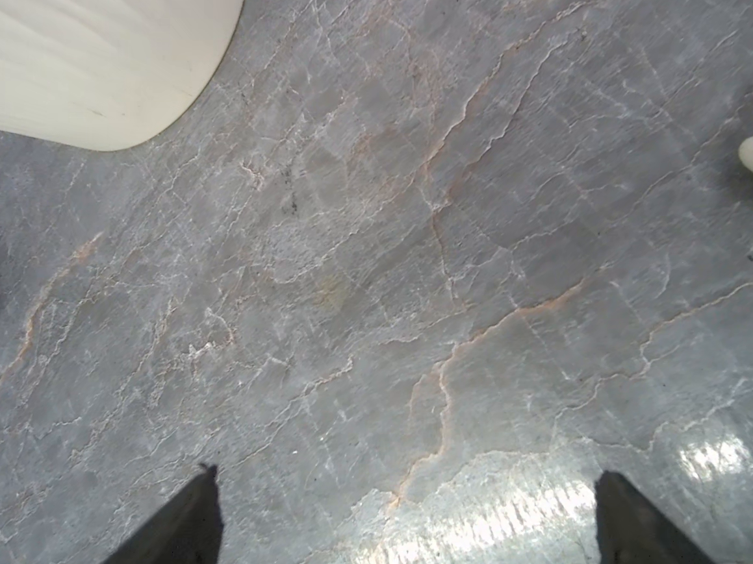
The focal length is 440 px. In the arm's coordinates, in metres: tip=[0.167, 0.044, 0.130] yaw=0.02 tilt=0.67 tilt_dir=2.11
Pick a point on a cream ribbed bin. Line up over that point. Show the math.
Cream ribbed bin: at (12, 8)
Spot straight below the gripper: (496, 387)
Error right in the picture ≈ -0.179 m
Error up in the picture ≈ 0.154 m
Picture right, in the arm's axes = (cos(yaw), sin(yaw)) = (cos(0.02), sin(0.02)) = (1.000, 0.020)
Picture up, in the arm's axes = (-sin(yaw), cos(yaw)) = (-0.020, 1.000)
Move = error right · picture right + error up · picture up = -0.179 · (1.000, 0.020) + 0.154 · (-0.020, 1.000) = (-0.182, 0.150) m
Target = tip + move = (0.167, 0.044) + (-0.182, 0.150) = (-0.015, 0.194) m
Distance to move = √((-0.182)² + 0.150²) = 0.236 m
Already lined up (within 0.02 m)? 0.236 ≥ 0.02, so no
